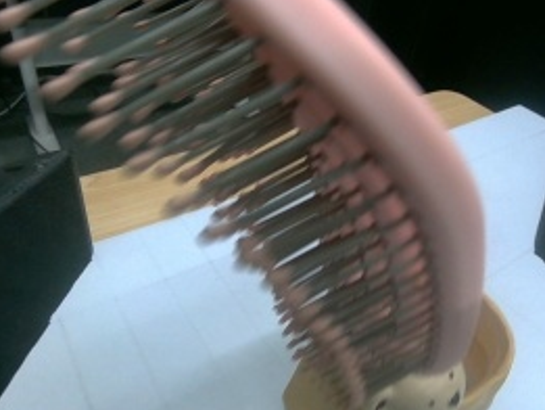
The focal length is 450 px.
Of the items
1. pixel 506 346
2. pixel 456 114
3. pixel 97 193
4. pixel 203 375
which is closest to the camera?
pixel 506 346

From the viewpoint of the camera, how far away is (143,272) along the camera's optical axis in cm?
28.4

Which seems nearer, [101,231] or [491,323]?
[491,323]

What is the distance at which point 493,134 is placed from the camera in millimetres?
471

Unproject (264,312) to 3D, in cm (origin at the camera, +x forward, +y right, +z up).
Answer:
(27.0, -0.5, -6.4)

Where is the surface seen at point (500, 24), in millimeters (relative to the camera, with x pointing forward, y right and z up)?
(1233, 640, 509)

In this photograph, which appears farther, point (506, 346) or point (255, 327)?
point (255, 327)

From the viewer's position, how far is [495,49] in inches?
49.57

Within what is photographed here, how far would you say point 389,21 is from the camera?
4.437 ft

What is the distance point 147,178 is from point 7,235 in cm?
31.6

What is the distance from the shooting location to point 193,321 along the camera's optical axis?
0.855ft

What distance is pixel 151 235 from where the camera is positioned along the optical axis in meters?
0.31

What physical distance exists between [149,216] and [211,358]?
0.13 meters

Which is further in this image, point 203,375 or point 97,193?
point 97,193

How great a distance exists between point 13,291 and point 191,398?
0.586 ft

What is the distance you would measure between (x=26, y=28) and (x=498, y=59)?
4.522 feet

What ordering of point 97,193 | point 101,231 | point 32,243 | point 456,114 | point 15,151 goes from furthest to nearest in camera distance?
point 15,151 > point 456,114 > point 97,193 > point 101,231 > point 32,243

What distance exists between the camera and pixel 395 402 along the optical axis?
0.13m

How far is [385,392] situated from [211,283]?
16.6 cm

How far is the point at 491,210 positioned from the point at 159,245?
26.6 cm

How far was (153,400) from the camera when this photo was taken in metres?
0.22

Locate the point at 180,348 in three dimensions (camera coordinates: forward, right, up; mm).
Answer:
(247, -49, -77)

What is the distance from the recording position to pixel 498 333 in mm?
182
